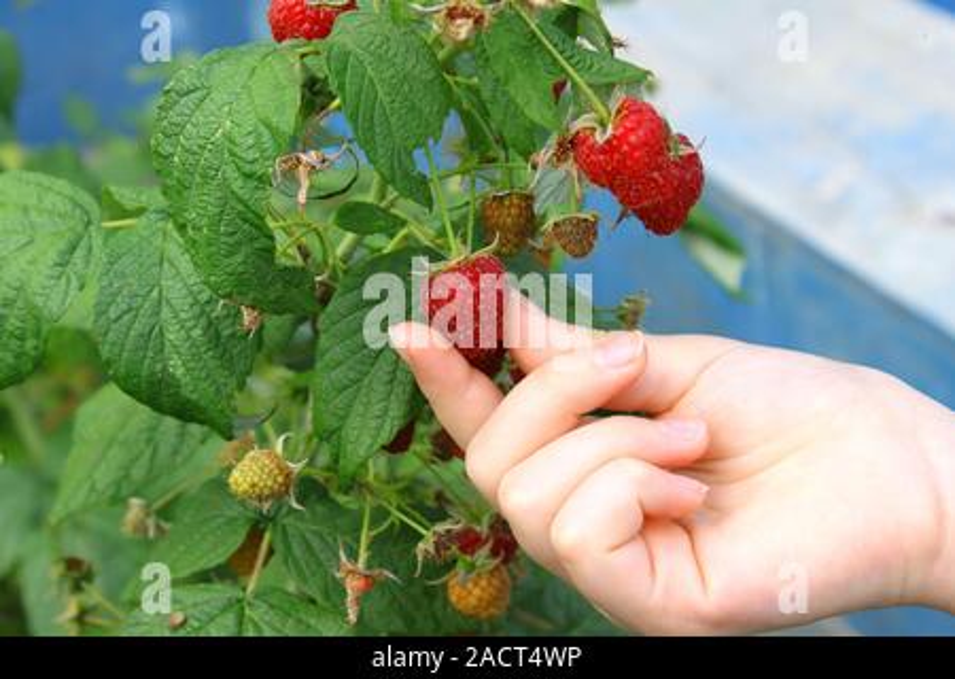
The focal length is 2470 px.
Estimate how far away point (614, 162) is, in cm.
60.3
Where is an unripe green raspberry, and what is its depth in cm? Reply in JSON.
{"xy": [262, 478], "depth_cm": 67.1}
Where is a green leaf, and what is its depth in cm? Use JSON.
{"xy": [232, 168], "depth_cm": 60.9}
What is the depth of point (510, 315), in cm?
62.6
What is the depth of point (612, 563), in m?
0.592
